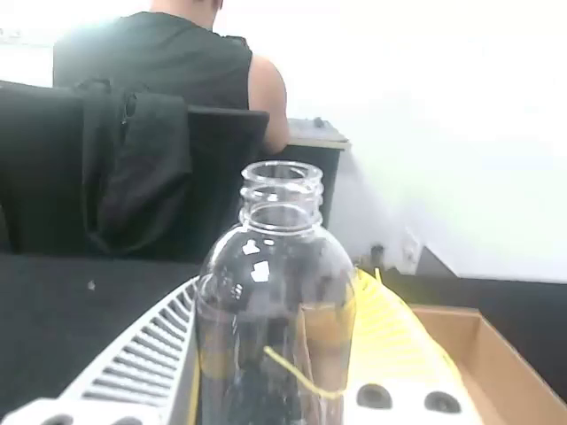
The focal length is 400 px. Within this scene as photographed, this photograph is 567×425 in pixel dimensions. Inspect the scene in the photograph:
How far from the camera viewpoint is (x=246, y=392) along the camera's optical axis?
3.88 inches

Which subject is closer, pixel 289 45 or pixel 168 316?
pixel 168 316

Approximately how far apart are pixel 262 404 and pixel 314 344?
20 mm

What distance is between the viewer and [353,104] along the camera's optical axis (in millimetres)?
1478

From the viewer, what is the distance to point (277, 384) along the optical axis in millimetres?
98

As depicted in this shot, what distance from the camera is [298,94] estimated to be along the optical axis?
1508mm

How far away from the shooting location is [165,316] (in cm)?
10.5

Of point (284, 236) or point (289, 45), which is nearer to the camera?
point (284, 236)

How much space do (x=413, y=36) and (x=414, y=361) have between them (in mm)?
1490

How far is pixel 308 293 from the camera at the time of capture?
0.096m

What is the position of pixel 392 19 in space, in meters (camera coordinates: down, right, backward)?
(-0.675, 0.377, -1.386)

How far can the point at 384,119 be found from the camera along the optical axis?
145.6 centimetres

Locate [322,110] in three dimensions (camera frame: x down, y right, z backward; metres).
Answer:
(-0.398, 0.148, -1.509)

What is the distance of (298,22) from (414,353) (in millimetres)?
1538

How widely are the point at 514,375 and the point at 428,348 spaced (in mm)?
356

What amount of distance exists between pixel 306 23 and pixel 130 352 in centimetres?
154.0

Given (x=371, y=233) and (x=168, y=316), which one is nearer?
(x=168, y=316)

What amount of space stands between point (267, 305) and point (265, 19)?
1.541 metres

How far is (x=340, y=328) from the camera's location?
0.099m

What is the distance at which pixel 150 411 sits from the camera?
0.074m

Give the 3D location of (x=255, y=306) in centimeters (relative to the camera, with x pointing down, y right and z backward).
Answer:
(2.2, -0.6, -9.5)
